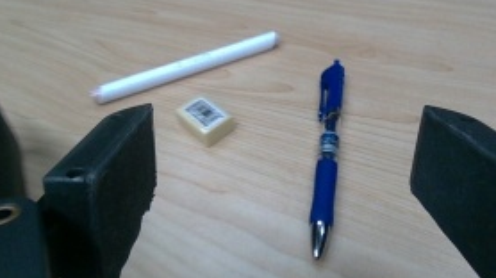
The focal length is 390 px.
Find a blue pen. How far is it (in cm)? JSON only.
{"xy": [330, 79], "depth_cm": 26.0}
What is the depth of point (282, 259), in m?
0.183
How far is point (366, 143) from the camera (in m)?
0.228
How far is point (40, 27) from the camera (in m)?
0.376
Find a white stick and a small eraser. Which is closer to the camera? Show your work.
White stick: pixel (150, 79), depth ≈ 28.1 cm
Small eraser: pixel (206, 118), depth ≈ 23.9 cm
Depths: 23.9 < 28.1
Answer: small eraser
